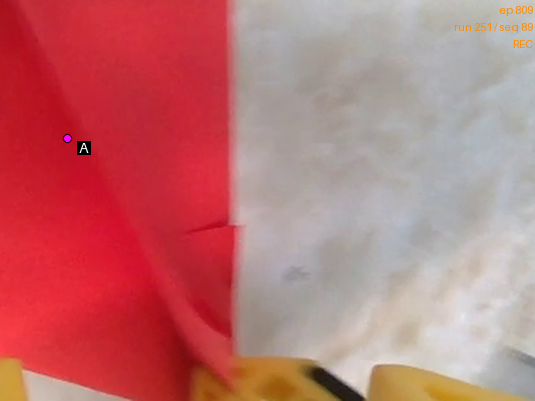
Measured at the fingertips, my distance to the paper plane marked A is 0.078 metres.
